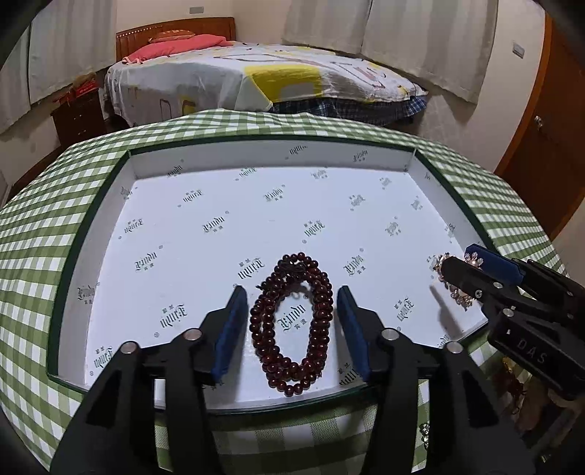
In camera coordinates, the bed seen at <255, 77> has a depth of 13 inches.
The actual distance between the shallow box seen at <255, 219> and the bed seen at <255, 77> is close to 13 inches.
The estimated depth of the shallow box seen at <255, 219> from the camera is 7 inches.
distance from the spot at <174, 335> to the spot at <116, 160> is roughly 10 inches
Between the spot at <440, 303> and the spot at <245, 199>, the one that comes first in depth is the spot at <440, 303>.
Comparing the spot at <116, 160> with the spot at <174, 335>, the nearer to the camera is the spot at <174, 335>.
